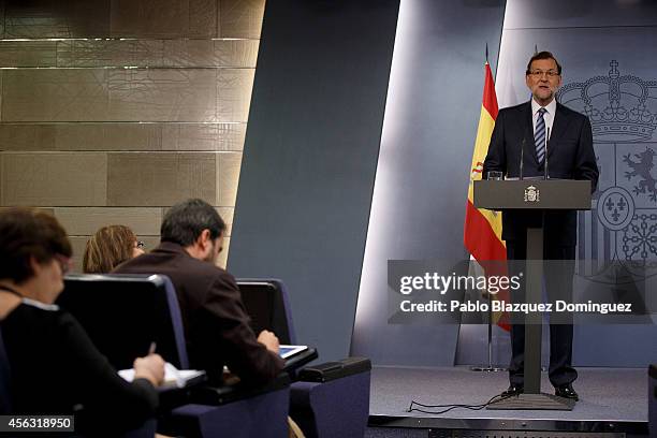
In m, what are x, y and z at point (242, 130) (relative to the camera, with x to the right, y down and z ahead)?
(-0.67, -0.69, 14.74)

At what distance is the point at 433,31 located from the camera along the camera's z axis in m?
14.5

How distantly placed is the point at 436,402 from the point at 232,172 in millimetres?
4558

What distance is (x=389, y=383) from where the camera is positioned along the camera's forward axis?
12.2m

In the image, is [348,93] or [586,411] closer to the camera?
[586,411]

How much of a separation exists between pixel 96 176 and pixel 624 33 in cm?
424

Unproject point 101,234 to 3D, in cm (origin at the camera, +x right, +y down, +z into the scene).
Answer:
(-102, 7, 853)

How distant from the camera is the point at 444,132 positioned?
46.8 ft

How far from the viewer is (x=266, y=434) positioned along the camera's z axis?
21.5ft

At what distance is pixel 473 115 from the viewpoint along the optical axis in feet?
46.6

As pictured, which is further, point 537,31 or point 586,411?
point 537,31

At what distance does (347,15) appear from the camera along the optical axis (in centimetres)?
1452

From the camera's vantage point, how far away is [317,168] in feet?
46.8

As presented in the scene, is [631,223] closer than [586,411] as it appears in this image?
No

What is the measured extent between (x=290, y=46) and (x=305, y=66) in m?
0.19

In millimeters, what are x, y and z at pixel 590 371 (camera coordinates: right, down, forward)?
(1841, 1073, 13359)

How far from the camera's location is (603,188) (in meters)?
14.0

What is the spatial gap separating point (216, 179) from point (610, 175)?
3.02m

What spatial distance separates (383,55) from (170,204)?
205 cm

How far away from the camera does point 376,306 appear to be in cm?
1439

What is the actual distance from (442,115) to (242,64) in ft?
5.45
